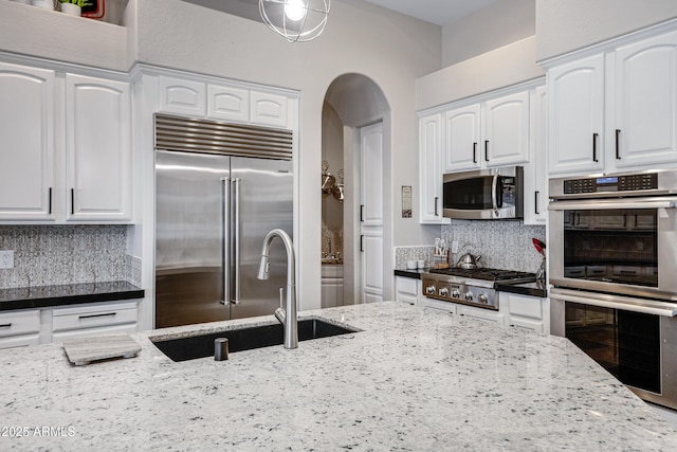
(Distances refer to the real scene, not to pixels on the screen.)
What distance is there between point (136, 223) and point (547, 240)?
2728 millimetres

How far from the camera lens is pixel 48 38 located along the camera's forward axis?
301 cm

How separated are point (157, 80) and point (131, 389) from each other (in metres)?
2.51

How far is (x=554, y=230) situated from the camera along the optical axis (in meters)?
2.97

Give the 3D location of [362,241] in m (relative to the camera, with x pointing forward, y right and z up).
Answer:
(4.88, 0.24, -0.16)

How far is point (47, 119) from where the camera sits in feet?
9.93

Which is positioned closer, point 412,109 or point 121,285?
point 121,285

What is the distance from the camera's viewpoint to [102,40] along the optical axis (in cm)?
319

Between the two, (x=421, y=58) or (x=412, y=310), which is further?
(x=421, y=58)

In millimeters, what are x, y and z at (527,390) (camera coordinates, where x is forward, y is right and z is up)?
(1219, 481, -418)

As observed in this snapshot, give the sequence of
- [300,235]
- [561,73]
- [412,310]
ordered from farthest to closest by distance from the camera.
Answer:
[300,235] → [561,73] → [412,310]

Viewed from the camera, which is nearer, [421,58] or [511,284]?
[511,284]

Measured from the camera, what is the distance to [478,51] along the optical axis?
4.40 meters

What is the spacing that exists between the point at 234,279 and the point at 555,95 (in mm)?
2473

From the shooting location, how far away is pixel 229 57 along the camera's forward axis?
11.3 ft

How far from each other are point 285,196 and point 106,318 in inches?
58.5

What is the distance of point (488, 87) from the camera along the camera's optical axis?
3791 millimetres

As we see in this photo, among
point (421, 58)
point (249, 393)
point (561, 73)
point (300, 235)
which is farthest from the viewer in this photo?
point (421, 58)

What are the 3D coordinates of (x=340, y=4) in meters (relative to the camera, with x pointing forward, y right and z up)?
(3.99, 0.01, 1.84)

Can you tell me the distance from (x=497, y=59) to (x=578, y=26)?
0.89 meters

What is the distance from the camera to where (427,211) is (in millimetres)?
4387

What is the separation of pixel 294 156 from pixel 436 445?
119 inches

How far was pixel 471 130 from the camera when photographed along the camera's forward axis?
3.97 metres
